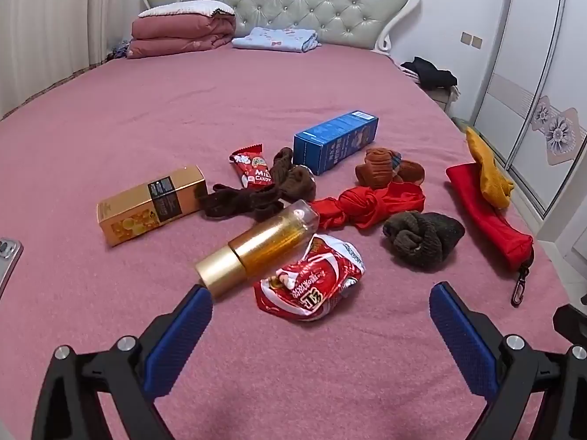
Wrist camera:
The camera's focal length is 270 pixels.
For a robot that picked up the orange box at pixel column 151, row 205, which way would it carry it to reach the crumpled red snack wrapper at pixel column 309, row 284, left or right in the frame? right
Considering the location of the blue box at pixel column 335, row 140, what displacement along the camera's left/right, up/down and forward/back would the gold bottle at pixel column 258, row 247 need to reach it? 2.8 inches right, then 4.9 inches up, then 5.0 inches forward
is the orange box at pixel column 151, row 205 left or right of the red candy wrapper at pixel column 252, row 168 in this picture? left
quick depth q: does the crumpled red snack wrapper at pixel column 309, row 284 need to go farther from the cam or closer to the cam to get to the blue box at pixel column 335, row 140? farther
Would a robot that picked up the crumpled red snack wrapper at pixel column 309, row 284 and carried it to the red candy wrapper at pixel column 252, row 168 need to move it farther from the camera or closer to the camera? farther
